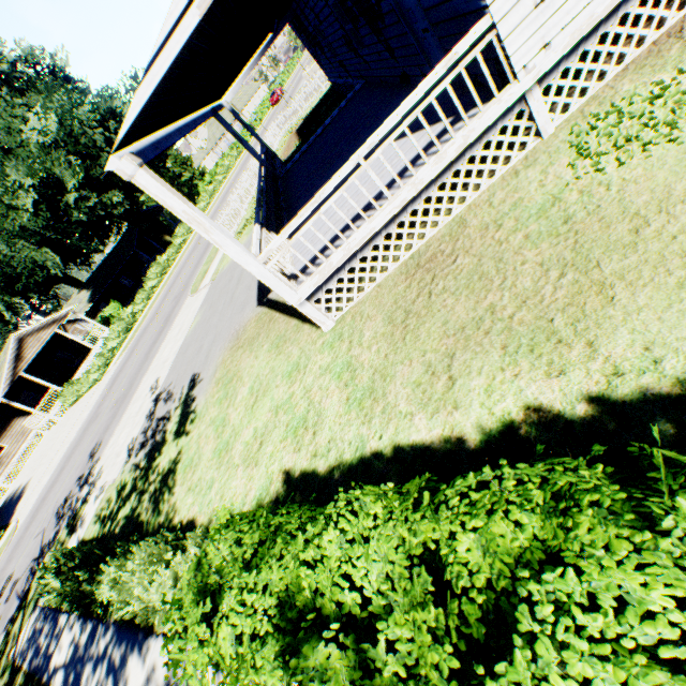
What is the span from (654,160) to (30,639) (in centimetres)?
1633

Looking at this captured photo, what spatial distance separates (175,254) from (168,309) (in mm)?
16486

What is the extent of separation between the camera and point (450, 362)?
455 cm

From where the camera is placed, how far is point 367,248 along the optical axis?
6355mm

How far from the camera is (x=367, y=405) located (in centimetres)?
520

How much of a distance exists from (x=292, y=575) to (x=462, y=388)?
9.27 feet

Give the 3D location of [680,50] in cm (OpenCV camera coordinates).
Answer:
(460, -399, 468)

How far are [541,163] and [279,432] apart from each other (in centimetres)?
631

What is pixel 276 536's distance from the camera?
9.36 ft

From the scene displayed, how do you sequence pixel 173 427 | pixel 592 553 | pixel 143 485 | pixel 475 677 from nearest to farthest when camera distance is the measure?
pixel 592 553, pixel 475 677, pixel 143 485, pixel 173 427

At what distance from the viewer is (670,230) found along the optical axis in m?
3.52

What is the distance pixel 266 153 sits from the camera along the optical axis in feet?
53.3

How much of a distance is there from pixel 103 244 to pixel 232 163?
29.0 metres

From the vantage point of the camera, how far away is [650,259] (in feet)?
11.5

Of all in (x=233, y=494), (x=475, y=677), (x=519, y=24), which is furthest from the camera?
(x=233, y=494)

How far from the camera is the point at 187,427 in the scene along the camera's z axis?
9664 mm

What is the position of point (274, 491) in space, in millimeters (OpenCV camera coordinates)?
(-1114, 2429, 5613)

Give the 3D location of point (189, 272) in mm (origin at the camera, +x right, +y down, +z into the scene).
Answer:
(-11239, -5130, 25062)

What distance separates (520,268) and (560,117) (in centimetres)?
307

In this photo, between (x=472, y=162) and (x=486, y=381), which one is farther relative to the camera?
(x=472, y=162)

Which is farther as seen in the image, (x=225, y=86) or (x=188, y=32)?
(x=225, y=86)

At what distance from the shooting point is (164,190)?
16.8ft

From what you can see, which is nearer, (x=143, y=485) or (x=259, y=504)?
(x=259, y=504)
